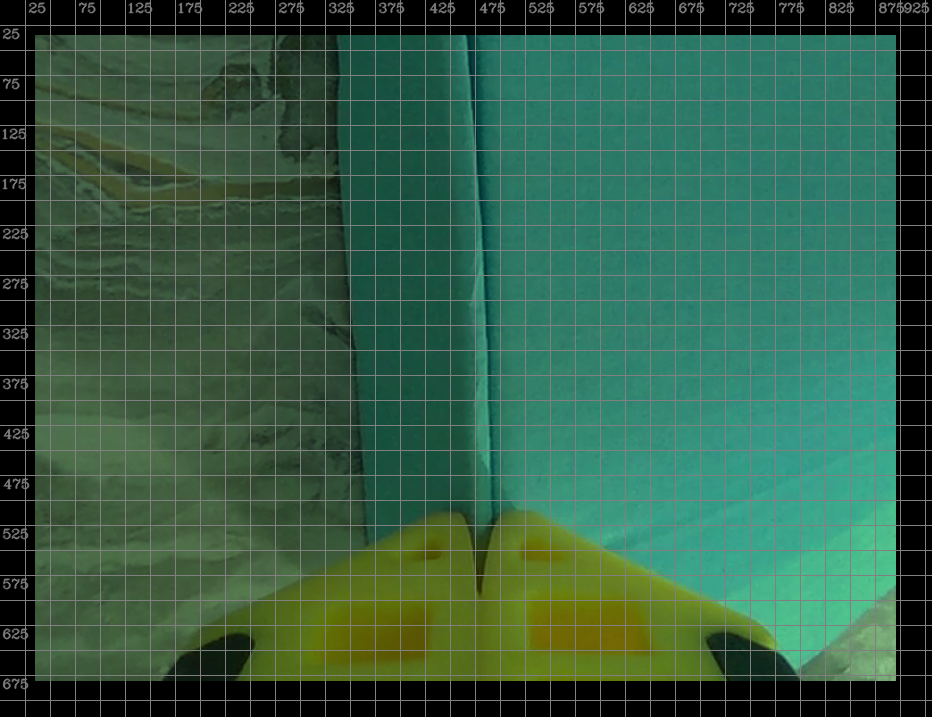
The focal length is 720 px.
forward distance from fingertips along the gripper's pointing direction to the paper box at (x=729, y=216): 5 centimeters
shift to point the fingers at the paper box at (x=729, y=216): 4 centimeters to the right, 3 centimeters up
